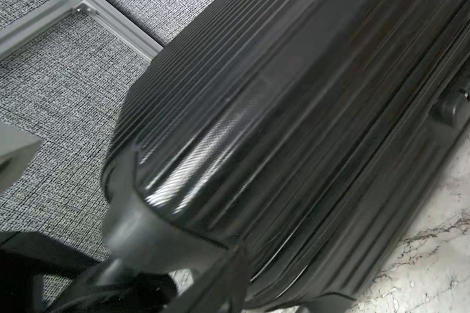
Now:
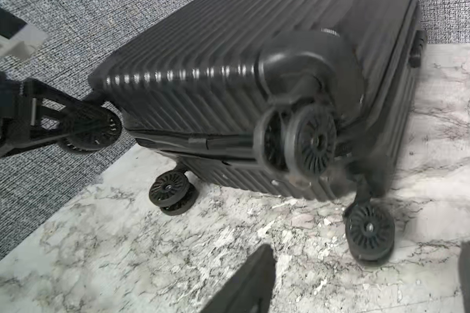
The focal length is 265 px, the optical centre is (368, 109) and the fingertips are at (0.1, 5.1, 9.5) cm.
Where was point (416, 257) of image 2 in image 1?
[406, 256]
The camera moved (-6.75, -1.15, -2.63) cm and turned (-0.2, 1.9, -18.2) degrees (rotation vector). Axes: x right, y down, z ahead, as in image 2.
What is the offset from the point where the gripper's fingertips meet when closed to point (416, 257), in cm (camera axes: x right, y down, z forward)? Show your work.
Same point in image 1: (406, 256)
Lens distortion: small
Corrected for the turn = (406, 256) rotated by (0.2, -1.9, 18.2) degrees = (350, 258)
Disparity in x = 350 - 416 = -66 px
Pixels from centre = 350 - 368 = -18 px
Depth = (focal length * move right - pixels from centre * move ahead) / disparity = (265 * (-6.75) - (-18) * (-2.63)) / (-66) = (-1788.75 - 47.34) / (-66) = -1836.09 / (-66) = 27.8 cm
Right of the camera ≈ 5.1 cm
Down from the camera ≈ 14.4 cm
Offset = (right, down, depth) - fingertips = (5.1, 14.4, 27.8) - (0.1, 5.1, 9.5) = (5.0, 9.3, 18.3) cm
Between the fingers? no
